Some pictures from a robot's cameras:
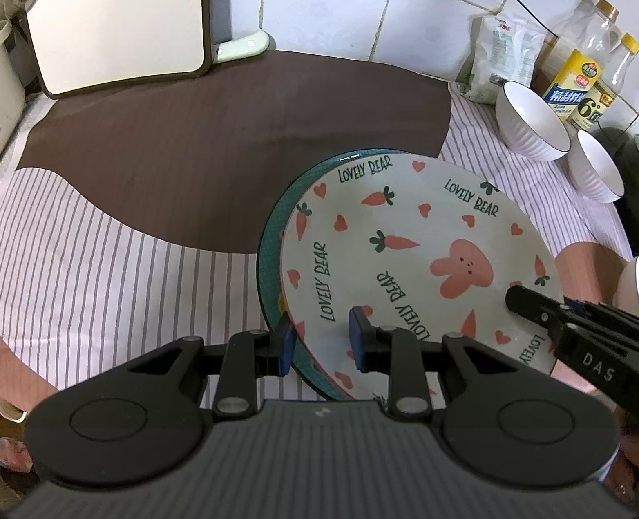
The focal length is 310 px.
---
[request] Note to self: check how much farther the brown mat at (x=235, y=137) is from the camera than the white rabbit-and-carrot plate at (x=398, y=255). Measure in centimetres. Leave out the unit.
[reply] 6.3
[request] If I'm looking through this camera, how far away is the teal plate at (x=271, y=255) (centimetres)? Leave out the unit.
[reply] 17.7
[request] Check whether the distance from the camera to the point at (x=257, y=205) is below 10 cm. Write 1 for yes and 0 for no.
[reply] 0
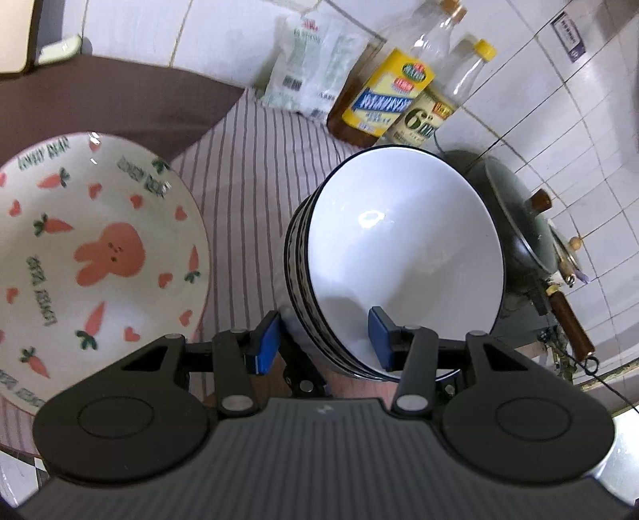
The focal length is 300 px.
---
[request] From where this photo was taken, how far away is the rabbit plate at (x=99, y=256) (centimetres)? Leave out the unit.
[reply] 16.5
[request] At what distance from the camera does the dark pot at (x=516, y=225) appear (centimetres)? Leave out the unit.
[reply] 38.7
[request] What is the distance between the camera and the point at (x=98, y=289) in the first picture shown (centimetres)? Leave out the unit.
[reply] 19.3
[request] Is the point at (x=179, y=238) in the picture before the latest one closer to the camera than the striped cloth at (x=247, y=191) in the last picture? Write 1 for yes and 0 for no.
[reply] 1
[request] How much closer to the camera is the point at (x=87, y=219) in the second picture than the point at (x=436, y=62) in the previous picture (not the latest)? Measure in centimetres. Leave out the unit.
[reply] 17.3
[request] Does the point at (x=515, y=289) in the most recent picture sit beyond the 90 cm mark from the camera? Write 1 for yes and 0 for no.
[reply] 0
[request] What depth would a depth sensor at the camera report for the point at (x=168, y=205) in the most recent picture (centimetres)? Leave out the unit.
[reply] 19.5
